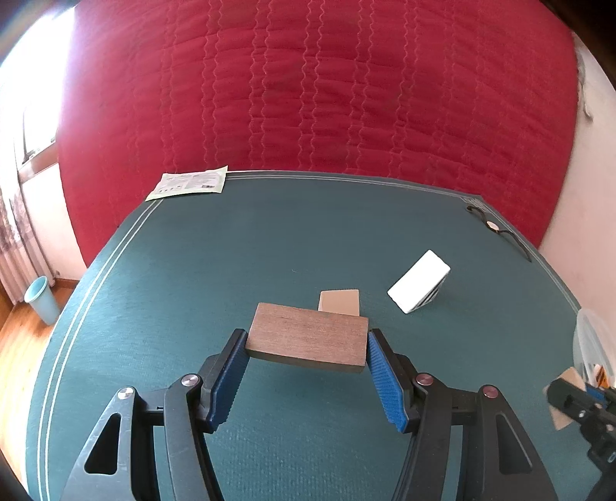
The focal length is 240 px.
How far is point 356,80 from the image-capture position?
0.35m

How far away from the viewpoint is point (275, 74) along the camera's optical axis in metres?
0.34

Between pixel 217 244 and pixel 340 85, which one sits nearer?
pixel 217 244

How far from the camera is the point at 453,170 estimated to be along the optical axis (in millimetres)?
470

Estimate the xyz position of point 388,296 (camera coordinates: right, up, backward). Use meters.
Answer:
(0.073, -0.024, -0.216)

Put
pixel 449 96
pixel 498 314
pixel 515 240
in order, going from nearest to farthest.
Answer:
pixel 498 314, pixel 515 240, pixel 449 96

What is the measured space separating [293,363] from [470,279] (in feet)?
0.81

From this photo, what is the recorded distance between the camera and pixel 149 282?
0.20m

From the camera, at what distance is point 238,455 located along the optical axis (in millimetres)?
107

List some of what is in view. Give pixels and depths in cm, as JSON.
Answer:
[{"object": "red quilt", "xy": [308, 89], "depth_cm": 36.1}, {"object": "white striped wedge", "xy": [420, 281], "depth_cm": 20.1}, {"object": "green table", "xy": [231, 239], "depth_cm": 26.2}, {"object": "dark brown wooden slab", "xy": [308, 337], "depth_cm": 11.4}, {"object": "paper leaflet", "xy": [189, 185], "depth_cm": 35.8}, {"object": "tan wedge block", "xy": [340, 301], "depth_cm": 17.6}]

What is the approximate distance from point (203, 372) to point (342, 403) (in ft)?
0.32

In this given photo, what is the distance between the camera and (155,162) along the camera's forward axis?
40.4cm

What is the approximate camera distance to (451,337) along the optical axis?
0.18 metres

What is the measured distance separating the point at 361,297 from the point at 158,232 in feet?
0.86

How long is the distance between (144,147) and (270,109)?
0.29 meters

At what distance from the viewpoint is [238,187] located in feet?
1.23

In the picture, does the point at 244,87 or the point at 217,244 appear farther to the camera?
the point at 244,87

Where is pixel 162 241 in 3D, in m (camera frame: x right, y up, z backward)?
(-0.182, 0.037, -0.252)
